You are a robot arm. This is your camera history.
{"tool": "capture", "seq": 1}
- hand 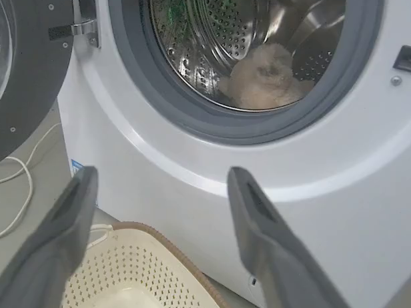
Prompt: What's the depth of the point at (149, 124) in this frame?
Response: 52.9 centimetres

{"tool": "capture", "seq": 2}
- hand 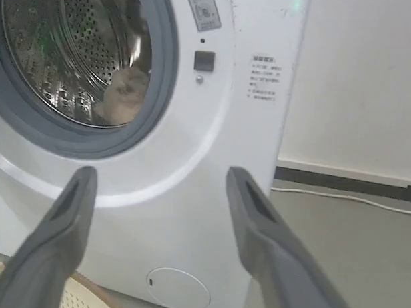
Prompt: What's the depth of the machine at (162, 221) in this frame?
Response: 48.5 centimetres

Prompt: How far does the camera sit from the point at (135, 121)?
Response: 43.2 centimetres

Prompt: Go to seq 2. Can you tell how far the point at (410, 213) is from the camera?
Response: 92.8 centimetres

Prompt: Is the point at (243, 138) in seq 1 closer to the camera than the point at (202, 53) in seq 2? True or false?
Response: false

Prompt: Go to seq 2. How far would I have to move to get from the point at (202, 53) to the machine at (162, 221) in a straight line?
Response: 25.1 centimetres

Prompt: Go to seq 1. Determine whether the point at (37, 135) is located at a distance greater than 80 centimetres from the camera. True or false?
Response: true

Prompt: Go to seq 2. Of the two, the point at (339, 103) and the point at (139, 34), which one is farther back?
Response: the point at (339, 103)

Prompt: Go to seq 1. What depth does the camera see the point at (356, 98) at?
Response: 35.8 centimetres

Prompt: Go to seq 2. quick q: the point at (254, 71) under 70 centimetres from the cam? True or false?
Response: true

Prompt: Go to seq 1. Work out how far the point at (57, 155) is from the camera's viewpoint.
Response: 90.8 centimetres

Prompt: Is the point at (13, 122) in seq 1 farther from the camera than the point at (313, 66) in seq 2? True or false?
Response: false

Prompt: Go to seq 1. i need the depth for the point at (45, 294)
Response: 6.3 centimetres

